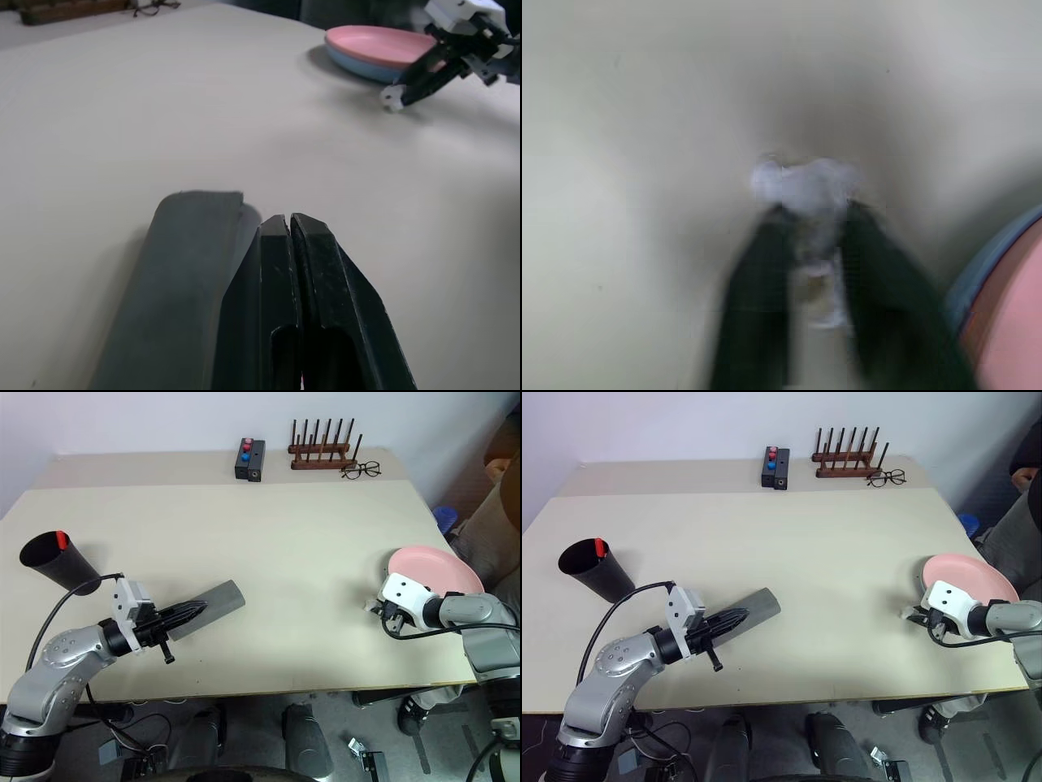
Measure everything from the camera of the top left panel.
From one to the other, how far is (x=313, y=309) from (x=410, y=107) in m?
0.40

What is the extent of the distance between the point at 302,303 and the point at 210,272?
0.10 metres

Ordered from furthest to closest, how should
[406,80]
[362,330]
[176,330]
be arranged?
[406,80] → [176,330] → [362,330]

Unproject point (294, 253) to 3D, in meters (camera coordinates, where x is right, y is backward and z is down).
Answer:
(0.008, -0.077, 0.013)

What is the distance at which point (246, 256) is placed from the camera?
0.251 ft

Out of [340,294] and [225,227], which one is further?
[225,227]

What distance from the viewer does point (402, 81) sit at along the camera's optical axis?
36.0cm

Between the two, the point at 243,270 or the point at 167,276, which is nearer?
the point at 243,270

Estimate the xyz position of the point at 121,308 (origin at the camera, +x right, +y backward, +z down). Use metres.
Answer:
(-0.060, -0.143, 0.049)

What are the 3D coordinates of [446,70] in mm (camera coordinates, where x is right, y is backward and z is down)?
(183, -327, -123)

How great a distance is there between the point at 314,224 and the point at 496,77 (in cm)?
33.0

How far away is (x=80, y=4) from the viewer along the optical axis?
1.969ft

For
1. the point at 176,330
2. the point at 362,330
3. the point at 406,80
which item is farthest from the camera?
the point at 406,80

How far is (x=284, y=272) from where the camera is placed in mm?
67

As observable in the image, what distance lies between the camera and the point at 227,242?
169 mm

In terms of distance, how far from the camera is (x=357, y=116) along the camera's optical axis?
0.37 m

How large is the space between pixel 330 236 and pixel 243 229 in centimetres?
10.4

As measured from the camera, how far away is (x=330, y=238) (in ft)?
0.25

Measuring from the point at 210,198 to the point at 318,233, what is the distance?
0.12m

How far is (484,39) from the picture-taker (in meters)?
0.30

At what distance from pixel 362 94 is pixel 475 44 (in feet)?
0.43

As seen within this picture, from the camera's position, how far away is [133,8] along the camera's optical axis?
25.97 inches

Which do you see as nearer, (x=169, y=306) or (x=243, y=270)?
(x=243, y=270)
